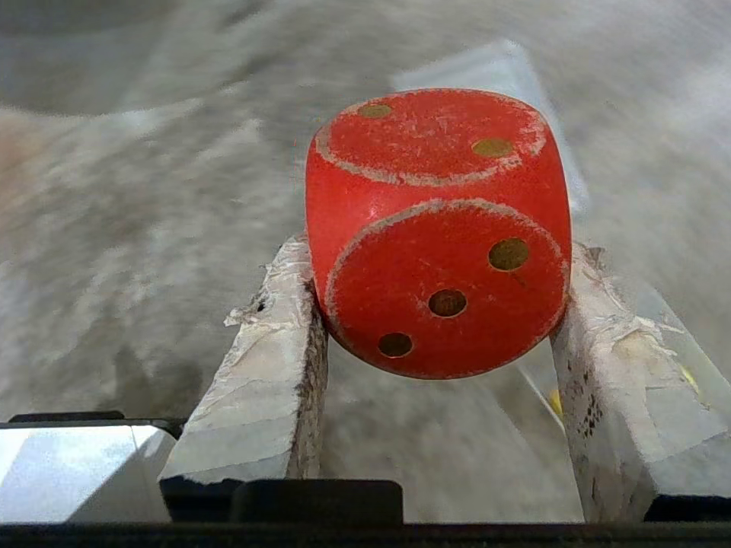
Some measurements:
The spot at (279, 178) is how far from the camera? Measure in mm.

It's about 701 millimeters away.

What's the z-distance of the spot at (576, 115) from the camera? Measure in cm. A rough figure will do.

I'd estimate 66 centimeters.

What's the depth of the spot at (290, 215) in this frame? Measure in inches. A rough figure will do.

I'd estimate 27 inches.

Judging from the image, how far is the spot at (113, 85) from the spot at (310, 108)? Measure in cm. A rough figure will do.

Around 32 centimeters.

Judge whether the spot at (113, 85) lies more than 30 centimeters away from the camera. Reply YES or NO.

YES

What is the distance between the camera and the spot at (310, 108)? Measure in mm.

Looks like 718 millimeters.

